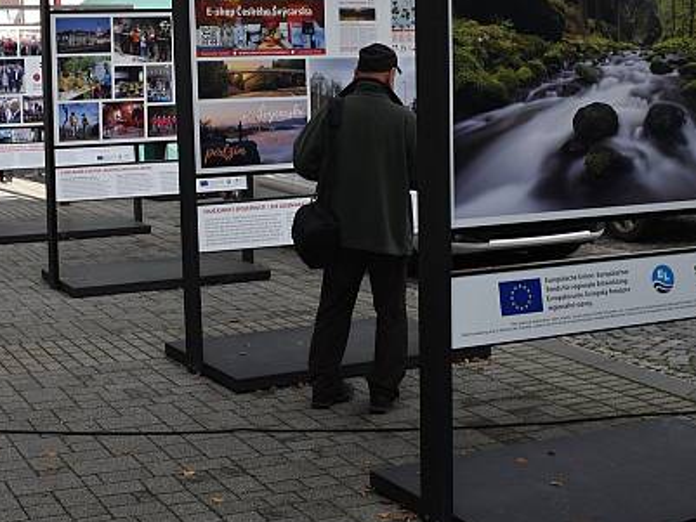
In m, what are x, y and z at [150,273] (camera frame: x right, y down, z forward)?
(-1.69, 0.10, 12.22)

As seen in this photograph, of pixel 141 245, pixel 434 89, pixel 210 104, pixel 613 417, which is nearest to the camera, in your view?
pixel 434 89

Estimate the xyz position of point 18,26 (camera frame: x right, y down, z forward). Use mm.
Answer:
(-3549, -2521, 15346)

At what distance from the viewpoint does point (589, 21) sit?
5.69 meters

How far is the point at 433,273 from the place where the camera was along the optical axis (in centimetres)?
540

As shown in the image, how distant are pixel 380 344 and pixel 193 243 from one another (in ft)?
6.54

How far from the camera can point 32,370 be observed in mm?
8780

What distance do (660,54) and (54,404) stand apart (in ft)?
12.6

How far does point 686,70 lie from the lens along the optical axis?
593 centimetres

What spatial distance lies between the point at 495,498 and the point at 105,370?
11.8ft

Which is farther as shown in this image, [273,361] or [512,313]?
[273,361]

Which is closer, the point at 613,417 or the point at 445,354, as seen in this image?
the point at 445,354

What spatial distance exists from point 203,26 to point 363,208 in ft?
8.74

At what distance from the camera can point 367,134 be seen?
7.04 m

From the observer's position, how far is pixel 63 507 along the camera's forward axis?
600cm

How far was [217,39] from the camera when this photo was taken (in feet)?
30.4

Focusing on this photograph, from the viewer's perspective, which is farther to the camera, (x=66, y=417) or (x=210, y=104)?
(x=210, y=104)

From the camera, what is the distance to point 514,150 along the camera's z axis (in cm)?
557

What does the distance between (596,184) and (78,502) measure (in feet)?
8.29

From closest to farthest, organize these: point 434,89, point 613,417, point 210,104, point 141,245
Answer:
1. point 434,89
2. point 613,417
3. point 210,104
4. point 141,245

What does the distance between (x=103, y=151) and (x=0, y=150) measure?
3.04m

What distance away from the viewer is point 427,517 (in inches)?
223

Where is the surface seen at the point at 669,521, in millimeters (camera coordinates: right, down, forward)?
(1215, 985, 5467)
